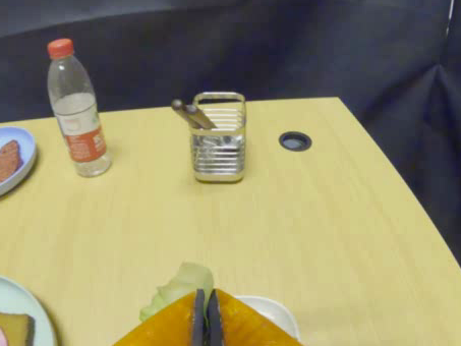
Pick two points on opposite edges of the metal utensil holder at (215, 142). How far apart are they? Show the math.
True span ≈ 7.6 cm
Edge pixels: (190, 136), (244, 136)
Span in pixels = 244 − 190 = 54 px
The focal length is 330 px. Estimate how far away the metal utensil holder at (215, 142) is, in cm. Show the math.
Depth = focal length × true span / span in pixels = 330 × 7.6 / 54 = 46.4 cm
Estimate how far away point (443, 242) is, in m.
0.34
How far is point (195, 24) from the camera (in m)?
0.67
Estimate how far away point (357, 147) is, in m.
0.52
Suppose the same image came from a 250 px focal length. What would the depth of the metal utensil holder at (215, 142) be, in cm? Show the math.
Depth = focal length × true span / span in pixels = 250 × 7.6 / 54 = 35.2 cm
